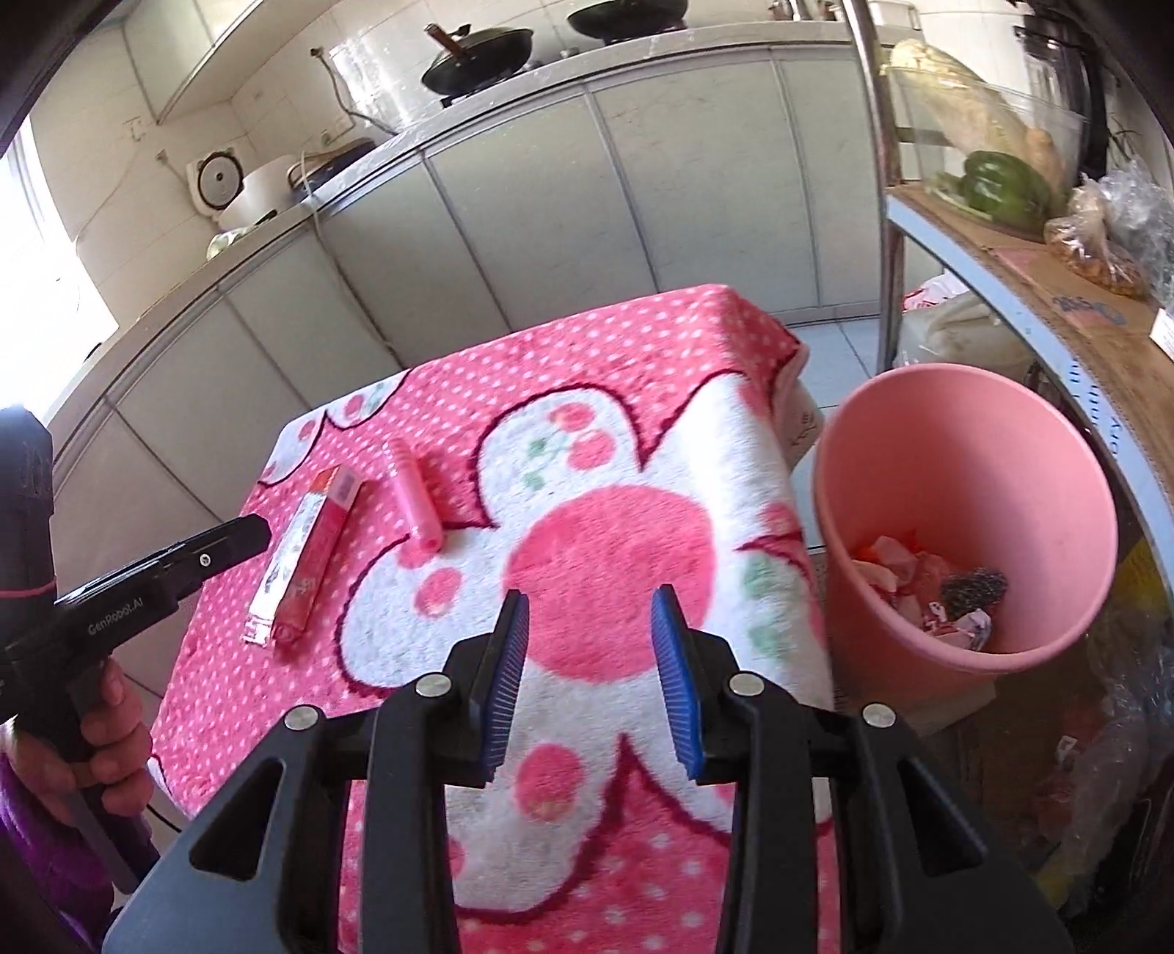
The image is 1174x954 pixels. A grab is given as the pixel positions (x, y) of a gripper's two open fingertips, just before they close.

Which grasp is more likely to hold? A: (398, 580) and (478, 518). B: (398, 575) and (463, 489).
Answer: B

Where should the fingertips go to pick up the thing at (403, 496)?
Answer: [[395, 514], [442, 481]]

